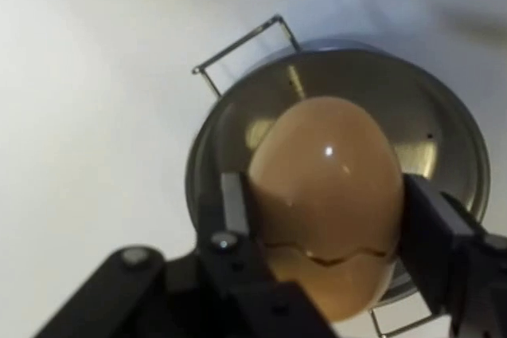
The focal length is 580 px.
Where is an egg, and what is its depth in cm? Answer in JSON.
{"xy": [328, 172], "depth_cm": 15.4}
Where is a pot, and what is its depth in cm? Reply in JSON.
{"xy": [440, 135], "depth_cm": 19.4}
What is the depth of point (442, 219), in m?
0.141
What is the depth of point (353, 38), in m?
0.222
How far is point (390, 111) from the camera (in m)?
0.195
